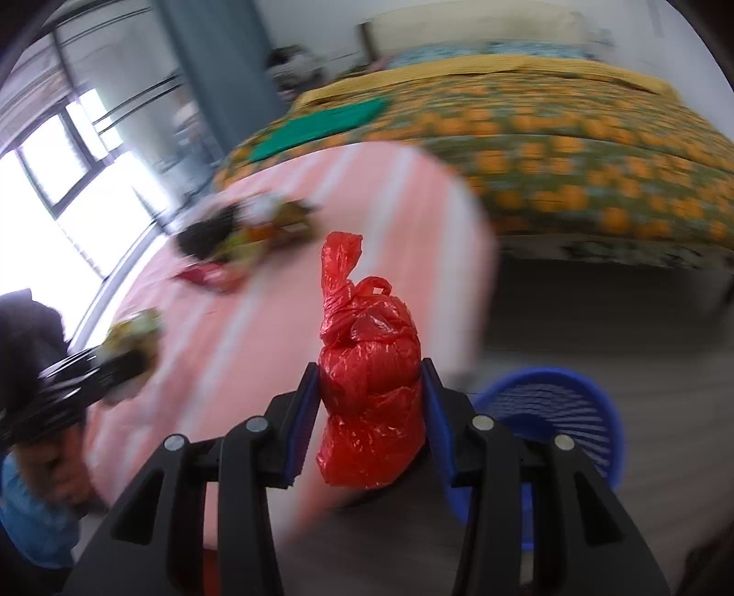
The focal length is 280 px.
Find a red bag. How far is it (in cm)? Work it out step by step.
Position in the image: (370, 352)
Endpoints: (319, 359), (419, 361)
Apparent span = √((419 - 319)² + (361 - 359)²) = 100 px
Real span ≈ 4.1 cm
Depth = focal length × real span / apparent span = 280 × 4.1 / 100 = 11.5 cm
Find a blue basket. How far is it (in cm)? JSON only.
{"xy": [541, 404], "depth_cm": 39.4}
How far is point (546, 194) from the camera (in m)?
0.362
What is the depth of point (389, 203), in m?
0.300
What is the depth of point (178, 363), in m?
0.247
